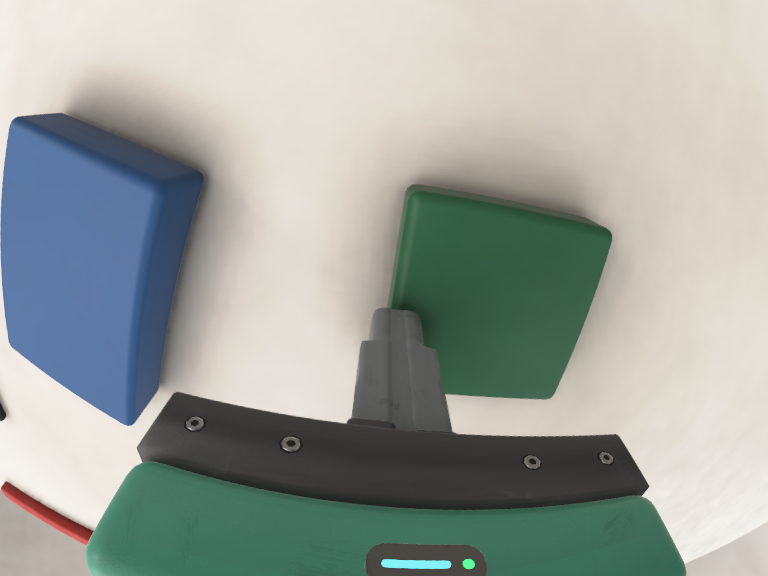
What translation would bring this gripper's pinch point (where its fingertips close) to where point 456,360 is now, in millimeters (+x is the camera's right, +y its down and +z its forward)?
(31, 17, 10)

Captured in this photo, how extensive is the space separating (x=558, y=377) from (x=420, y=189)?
122mm

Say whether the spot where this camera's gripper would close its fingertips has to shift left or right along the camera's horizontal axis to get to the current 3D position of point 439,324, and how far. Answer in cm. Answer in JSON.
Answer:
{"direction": "right", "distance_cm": 2.1}

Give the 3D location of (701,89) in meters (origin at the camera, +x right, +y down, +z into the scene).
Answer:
(0.189, -0.118, 0.140)

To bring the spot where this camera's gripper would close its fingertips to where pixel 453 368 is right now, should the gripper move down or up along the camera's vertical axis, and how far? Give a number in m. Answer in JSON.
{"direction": "down", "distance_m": 0.021}

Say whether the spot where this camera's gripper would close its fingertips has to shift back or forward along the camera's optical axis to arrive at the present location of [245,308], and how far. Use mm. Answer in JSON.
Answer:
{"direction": "forward", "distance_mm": 33}

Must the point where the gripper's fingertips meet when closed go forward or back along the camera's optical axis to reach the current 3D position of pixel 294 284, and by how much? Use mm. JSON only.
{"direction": "forward", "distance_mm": 27}

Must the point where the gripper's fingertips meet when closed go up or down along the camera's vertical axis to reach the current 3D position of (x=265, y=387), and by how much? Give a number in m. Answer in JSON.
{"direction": "down", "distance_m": 0.044}

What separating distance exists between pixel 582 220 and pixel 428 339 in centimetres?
9.3

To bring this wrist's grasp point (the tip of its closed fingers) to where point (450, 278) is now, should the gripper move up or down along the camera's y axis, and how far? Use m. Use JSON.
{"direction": "up", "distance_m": 0.022}

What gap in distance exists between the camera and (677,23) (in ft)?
0.411

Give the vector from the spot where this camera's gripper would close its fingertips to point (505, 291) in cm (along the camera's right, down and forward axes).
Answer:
(5.0, -1.6, -0.4)

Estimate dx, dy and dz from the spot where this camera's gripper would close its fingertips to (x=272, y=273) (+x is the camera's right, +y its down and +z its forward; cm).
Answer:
(-6.3, -2.6, 2.5)

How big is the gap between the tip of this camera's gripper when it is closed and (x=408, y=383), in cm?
5.3

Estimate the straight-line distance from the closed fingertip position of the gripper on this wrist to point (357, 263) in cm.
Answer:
4.2

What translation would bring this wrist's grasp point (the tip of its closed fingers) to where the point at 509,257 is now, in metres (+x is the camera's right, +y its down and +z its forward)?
(0.050, -0.031, -0.011)

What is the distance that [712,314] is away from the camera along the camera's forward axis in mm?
200

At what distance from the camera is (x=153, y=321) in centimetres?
17.0

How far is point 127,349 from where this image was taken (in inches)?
6.18

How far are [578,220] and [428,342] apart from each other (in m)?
0.091
